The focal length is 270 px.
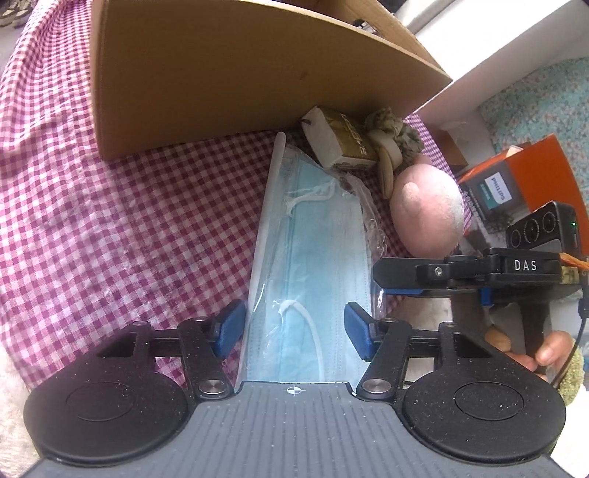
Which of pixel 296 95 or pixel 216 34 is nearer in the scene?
pixel 216 34

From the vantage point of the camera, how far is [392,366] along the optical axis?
70 millimetres

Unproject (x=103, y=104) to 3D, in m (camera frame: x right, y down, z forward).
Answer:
(-0.099, -0.072, 0.104)

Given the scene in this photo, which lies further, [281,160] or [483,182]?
[483,182]

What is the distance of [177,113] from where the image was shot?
0.484 feet

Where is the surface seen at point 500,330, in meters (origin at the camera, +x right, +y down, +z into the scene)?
(0.167, 0.072, 0.172)

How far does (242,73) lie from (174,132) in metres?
0.060

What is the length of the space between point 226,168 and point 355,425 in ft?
0.606

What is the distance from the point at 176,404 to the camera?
53 millimetres

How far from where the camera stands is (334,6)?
0.332 metres

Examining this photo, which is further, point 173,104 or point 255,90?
point 255,90

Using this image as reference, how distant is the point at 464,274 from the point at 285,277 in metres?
0.112

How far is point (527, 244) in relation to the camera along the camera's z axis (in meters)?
0.189

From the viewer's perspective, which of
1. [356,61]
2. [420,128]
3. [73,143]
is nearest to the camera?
[73,143]

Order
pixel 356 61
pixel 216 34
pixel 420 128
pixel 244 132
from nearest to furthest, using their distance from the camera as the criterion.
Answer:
pixel 216 34, pixel 356 61, pixel 244 132, pixel 420 128

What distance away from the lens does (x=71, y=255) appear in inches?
4.71

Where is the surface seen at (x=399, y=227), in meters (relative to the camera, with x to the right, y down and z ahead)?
(0.100, -0.015, 0.255)

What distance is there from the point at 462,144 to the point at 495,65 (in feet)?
1.896

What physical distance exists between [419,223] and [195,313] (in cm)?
20.0

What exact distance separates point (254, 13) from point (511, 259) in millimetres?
192

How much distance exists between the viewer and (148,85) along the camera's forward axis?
0.367 feet

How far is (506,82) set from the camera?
877 mm

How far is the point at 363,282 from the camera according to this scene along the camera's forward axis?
0.695 ft
